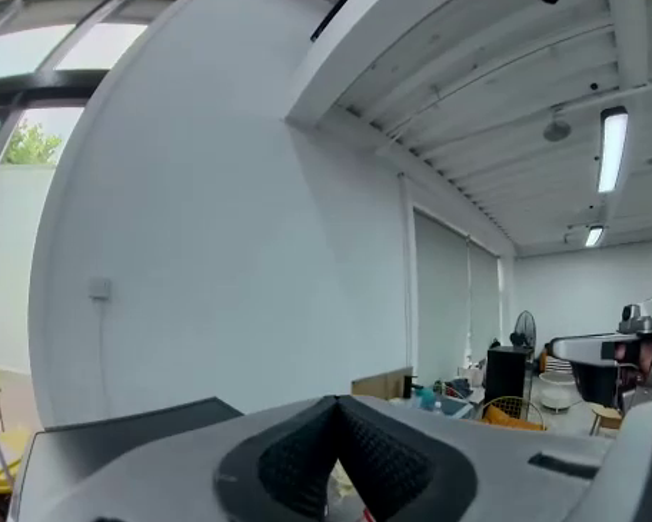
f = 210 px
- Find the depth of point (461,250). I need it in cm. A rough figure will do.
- 294 centimeters
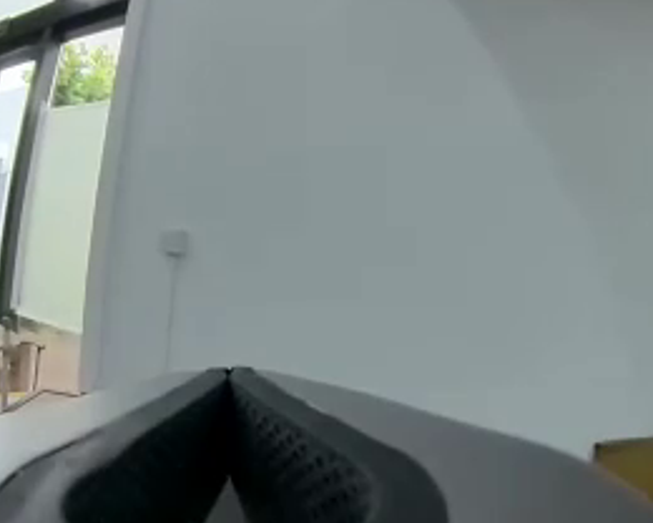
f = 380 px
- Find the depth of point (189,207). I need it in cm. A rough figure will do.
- 125 centimeters
